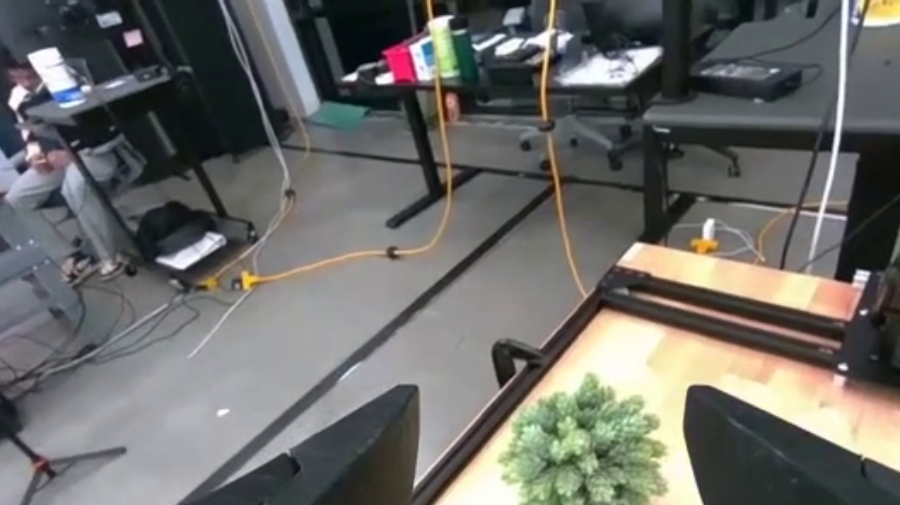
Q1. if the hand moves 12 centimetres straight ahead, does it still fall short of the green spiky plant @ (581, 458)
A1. Yes

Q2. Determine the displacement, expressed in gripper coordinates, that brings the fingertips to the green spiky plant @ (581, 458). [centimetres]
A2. right: 6.8, down: 21.5, forward: 29.6

